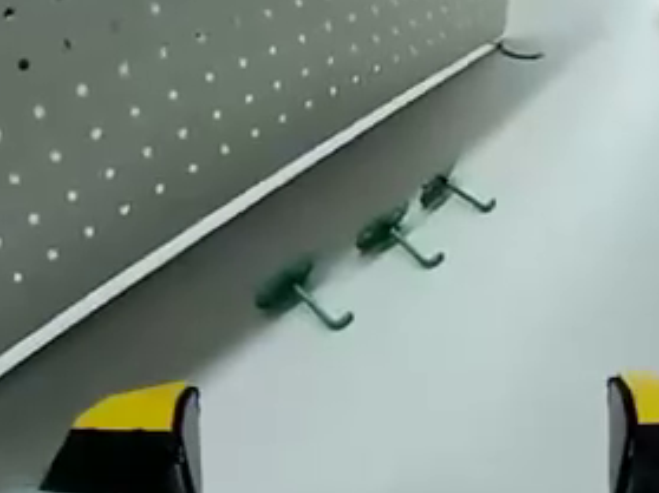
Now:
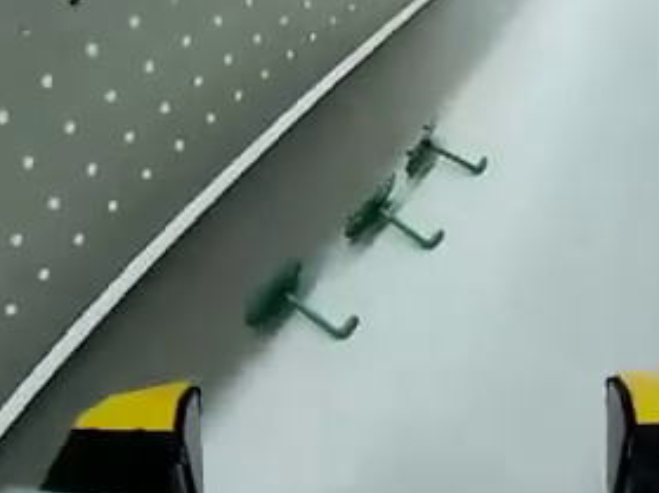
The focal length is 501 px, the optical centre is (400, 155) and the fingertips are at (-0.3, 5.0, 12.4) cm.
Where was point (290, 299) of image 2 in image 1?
[298, 290]
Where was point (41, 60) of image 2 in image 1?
[80, 71]
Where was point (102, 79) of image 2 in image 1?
[131, 96]
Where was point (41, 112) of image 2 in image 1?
[73, 115]
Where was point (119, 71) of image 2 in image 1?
[146, 93]
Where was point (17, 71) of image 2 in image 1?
[57, 77]
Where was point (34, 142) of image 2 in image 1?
[63, 140]
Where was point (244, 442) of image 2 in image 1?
[243, 409]
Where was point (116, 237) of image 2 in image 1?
[125, 237]
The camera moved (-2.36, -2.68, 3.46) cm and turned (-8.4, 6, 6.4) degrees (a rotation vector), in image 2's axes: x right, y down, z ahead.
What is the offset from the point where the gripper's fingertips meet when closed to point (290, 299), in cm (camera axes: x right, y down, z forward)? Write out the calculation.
Match in image 1: (298, 290)
Lens distortion: small
With the camera's turn undone = (298, 290) rotated by (8.4, -6, -6.4) degrees = (258, 229)
Disparity in y = 229 − 299 = -70 px
Pixels from centre = 229 − 155 = 74 px
Depth = (focal length × move down − pixels from centre × move ahead) / disparity = (501 × (-2.68) − 74 × 3.46) / (-70) = (-1342.68 − 256.04) / (-70) = -1598.72 / (-70) = 22.8 cm
Right of the camera ≈ -5.3 cm
Down from the camera ≈ 6.9 cm
From the fingertips = (right, down, depth) − fingertips = (-5.3, 6.9, 22.8) − (-0.3, 5.0, 12.4) = (-5.0, 1.9, 10.4) cm
Is that point where the fingertips would close? no
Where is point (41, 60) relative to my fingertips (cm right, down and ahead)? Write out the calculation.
Match in image 1: (80, 71)
Lens distortion: too large to triangulate
Estimated depth ≈ 16.6 cm
Right of the camera ≈ -14.9 cm
Down from the camera ≈ -4.0 cm
From the fingertips = (right, down, depth) − fingertips = (-14.9, -4.0, 16.6) − (-0.3, 5.0, 12.4) = (-14.6, -9.0, 4.2) cm
Is that point where the fingertips would close? no
